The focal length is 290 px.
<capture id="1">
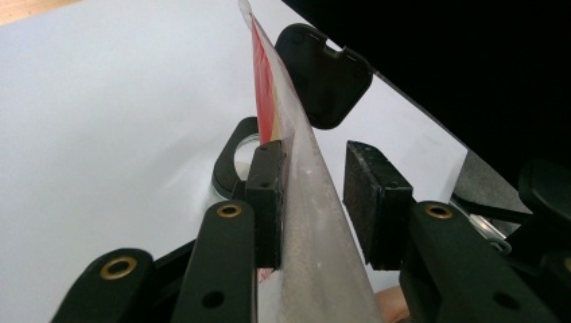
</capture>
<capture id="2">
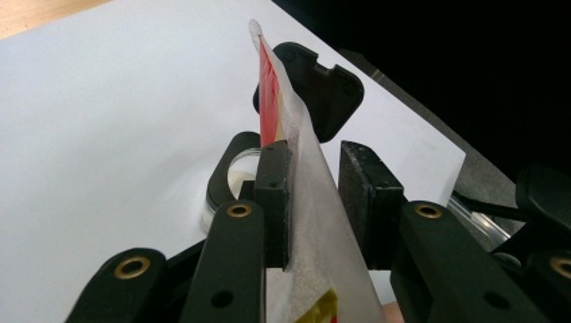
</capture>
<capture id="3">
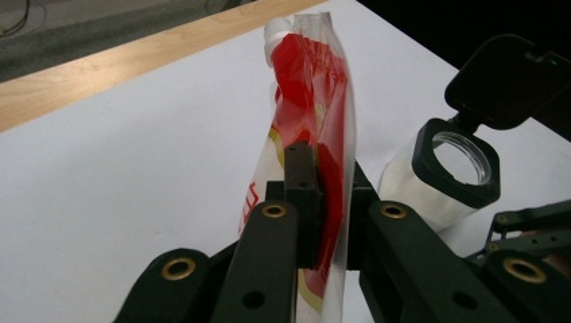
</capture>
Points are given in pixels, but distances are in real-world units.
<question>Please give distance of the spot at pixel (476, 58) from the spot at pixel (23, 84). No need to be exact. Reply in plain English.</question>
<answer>Straight-line distance, the spot at pixel (476, 58) to the spot at pixel (23, 84): 44 cm.</answer>
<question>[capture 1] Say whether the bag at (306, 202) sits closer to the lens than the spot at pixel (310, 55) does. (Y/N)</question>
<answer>Y</answer>
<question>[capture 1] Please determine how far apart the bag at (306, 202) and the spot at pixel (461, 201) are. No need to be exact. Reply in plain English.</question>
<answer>The vector from the bag at (306, 202) to the spot at pixel (461, 201) has a length of 146 cm.</answer>
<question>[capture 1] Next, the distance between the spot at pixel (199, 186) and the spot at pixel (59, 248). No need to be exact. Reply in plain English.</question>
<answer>The direct distance between the spot at pixel (199, 186) and the spot at pixel (59, 248) works out to 12 cm.</answer>
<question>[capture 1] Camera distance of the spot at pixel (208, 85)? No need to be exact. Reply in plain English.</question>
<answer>Measured from the camera, the spot at pixel (208, 85) is 34 cm away.</answer>
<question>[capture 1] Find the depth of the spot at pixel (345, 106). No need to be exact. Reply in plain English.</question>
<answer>As far as I can tell, the spot at pixel (345, 106) is 22 cm from the camera.</answer>
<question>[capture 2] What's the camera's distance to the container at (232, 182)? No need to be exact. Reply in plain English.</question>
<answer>The range from the camera to the container at (232, 182) is 23 cm.</answer>
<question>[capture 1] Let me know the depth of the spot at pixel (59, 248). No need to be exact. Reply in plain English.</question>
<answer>The camera sees the spot at pixel (59, 248) at a depth of 22 cm.</answer>
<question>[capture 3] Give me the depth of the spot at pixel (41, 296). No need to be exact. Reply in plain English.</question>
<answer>Looking through the camera, the spot at pixel (41, 296) is about 20 cm away.</answer>
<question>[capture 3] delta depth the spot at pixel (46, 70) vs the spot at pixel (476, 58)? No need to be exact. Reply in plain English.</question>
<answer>The additional distance from the camera to the spot at pixel (46, 70), beyond the spot at pixel (476, 58), is 8 cm.</answer>
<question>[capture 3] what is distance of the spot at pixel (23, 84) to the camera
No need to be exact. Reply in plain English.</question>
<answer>From where the picture was taken, the spot at pixel (23, 84) is about 30 cm away.</answer>
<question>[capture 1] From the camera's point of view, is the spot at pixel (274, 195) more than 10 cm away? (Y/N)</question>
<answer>N</answer>
